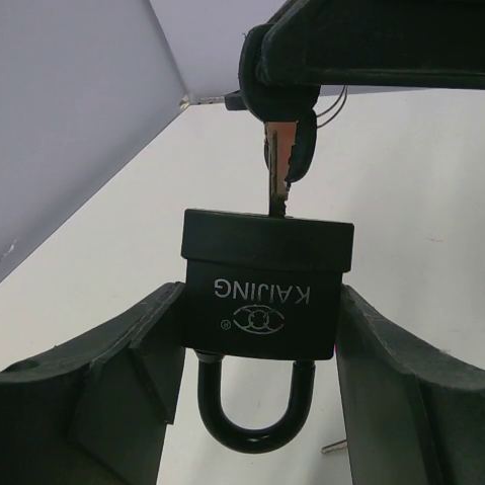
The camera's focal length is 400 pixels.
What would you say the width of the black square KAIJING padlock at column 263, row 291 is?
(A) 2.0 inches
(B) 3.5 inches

(A)

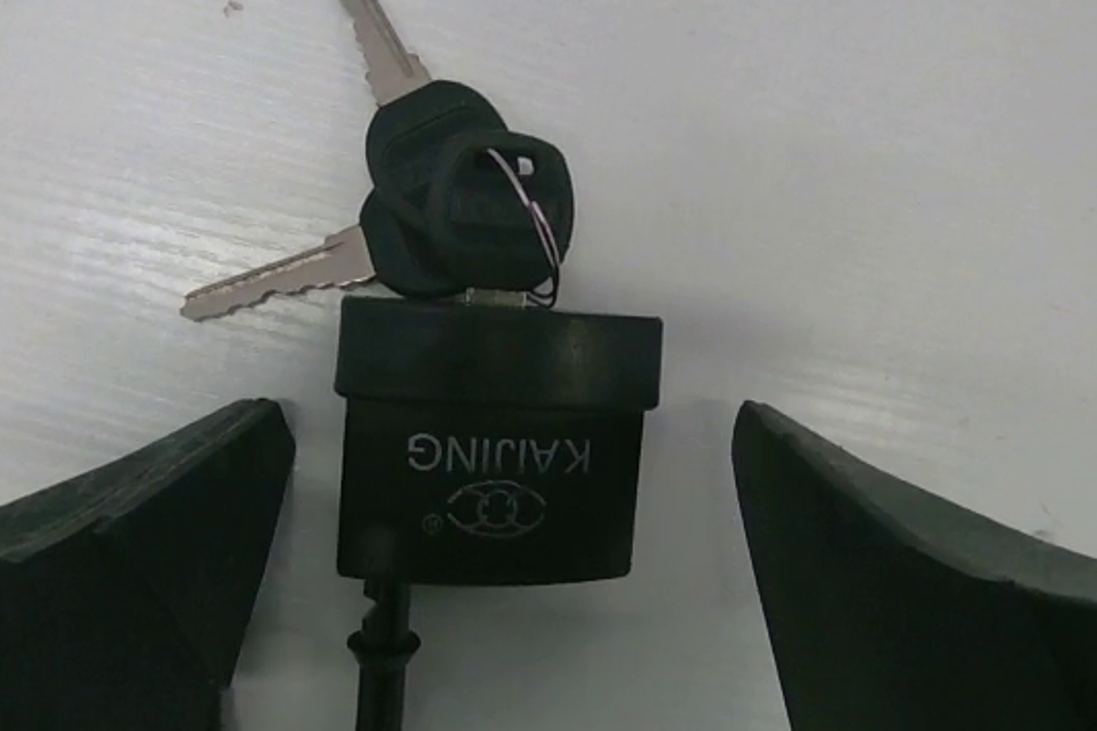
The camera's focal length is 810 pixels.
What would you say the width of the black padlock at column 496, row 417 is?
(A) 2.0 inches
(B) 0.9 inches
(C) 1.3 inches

(A)

